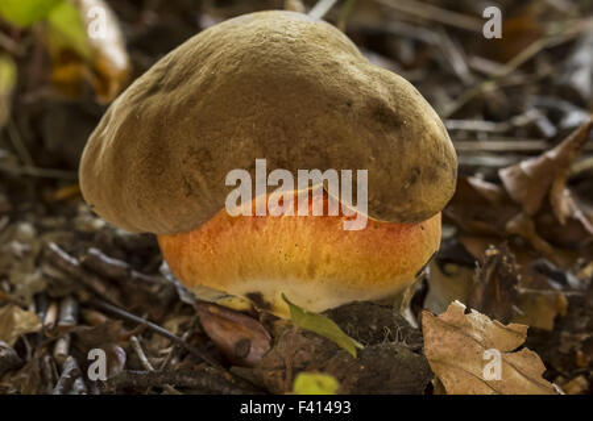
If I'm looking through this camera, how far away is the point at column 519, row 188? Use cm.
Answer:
approx. 39.1 centimetres
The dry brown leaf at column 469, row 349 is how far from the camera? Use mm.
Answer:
approx. 287 millimetres
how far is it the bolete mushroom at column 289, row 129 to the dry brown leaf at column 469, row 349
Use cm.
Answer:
approx. 8.6 centimetres
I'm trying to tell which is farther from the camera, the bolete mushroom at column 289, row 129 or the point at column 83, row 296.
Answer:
the point at column 83, row 296
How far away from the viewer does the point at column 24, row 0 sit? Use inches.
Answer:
approx. 15.6 inches
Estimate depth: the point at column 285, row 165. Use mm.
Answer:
approx. 268 millimetres
